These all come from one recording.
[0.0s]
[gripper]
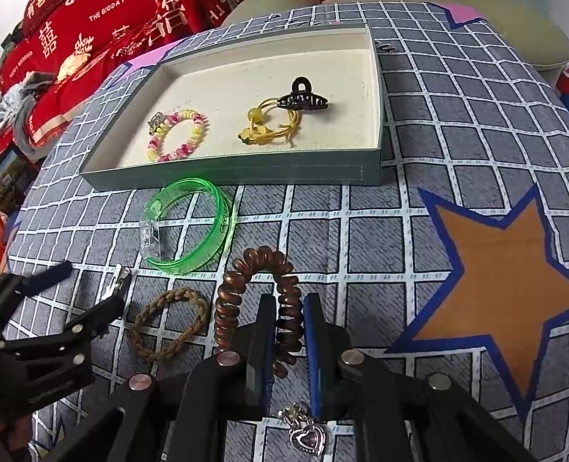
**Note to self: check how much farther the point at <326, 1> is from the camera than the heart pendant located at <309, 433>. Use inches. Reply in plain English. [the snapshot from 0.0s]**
Measured from the camera, the point at <326, 1> sits behind the heart pendant located at <309, 433> by 22.7 inches.

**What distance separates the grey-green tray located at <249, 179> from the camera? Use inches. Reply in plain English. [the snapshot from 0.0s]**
In camera coordinates, the grey-green tray located at <249, 179> has a depth of 8.1 inches.

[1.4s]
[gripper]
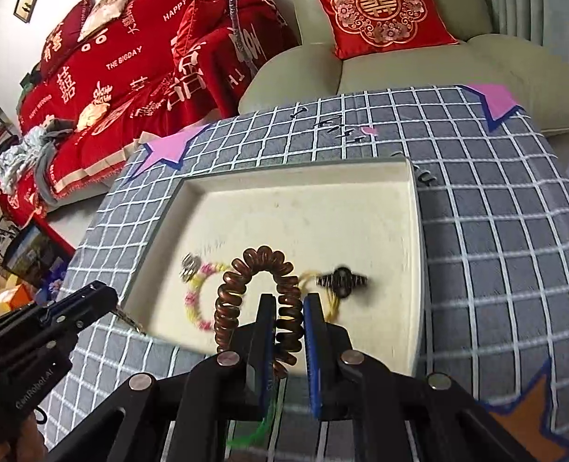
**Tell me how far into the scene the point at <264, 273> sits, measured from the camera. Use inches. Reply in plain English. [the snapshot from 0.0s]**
The scene depth at the point at <264, 273> is 6.9 inches.

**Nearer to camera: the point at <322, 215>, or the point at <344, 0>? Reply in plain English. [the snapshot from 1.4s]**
Between the point at <344, 0> and the point at <322, 215>, the nearer to the camera turns out to be the point at <322, 215>.

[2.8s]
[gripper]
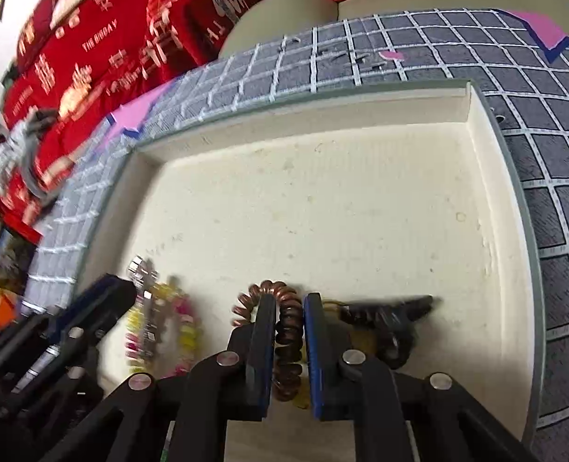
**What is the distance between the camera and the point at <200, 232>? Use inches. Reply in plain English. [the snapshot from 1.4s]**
Judging by eye, the point at <200, 232> is 13.4 inches from the camera.

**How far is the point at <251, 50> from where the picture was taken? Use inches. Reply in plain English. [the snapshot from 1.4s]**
From where the picture was taken, the point at <251, 50> is about 36.0 inches away.

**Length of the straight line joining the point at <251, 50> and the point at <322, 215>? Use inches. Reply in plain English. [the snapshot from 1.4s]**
The segment joining the point at <251, 50> and the point at <322, 215> has a length of 36.1 inches.

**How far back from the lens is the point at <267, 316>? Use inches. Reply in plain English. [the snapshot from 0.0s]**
The z-distance from the camera to the point at <267, 316> is 3.8 inches.

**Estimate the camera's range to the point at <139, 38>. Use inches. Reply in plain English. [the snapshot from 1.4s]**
The scene depth at the point at <139, 38> is 46.6 inches.

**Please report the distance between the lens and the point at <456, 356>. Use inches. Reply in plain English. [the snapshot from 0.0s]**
From the lens, the point at <456, 356> is about 4.9 inches away.

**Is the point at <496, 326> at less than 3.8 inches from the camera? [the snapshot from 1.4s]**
no

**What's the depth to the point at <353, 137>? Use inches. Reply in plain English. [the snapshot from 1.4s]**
The point at <353, 137> lies at roughly 14.1 inches from the camera.

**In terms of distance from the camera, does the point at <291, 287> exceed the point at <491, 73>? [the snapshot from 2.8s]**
no

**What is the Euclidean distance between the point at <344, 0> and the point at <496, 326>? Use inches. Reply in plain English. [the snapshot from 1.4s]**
The segment joining the point at <344, 0> and the point at <496, 326> has a length of 38.2 inches.

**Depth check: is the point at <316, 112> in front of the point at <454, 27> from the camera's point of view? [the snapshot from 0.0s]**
yes

